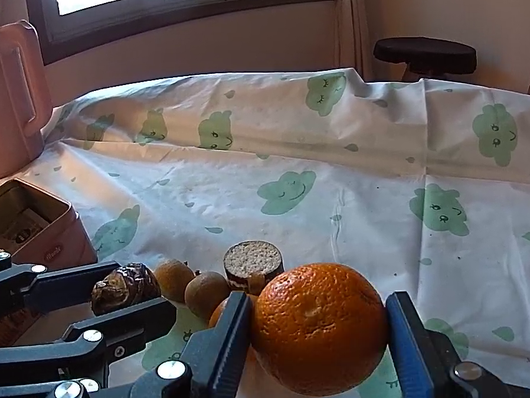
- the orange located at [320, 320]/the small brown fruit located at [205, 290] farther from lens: small brown fruit
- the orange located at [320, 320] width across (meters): 0.043
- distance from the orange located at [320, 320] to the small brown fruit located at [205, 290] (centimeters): 10.1
